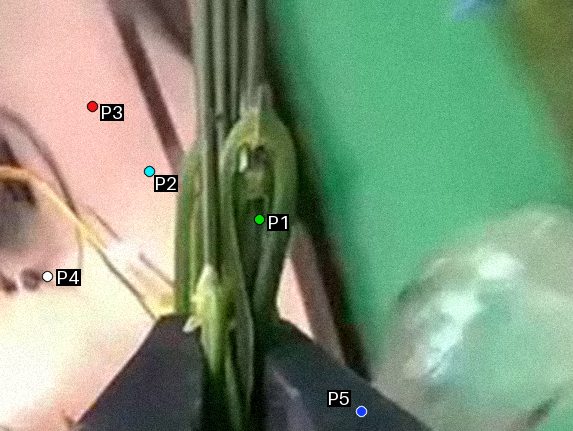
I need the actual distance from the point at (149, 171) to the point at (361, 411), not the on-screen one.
2.13 m
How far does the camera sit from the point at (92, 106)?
2.18 m
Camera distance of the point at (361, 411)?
0.08 m
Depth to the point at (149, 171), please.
2.17 m
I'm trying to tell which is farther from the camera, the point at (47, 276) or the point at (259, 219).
The point at (47, 276)
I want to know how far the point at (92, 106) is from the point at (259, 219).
2.15 m
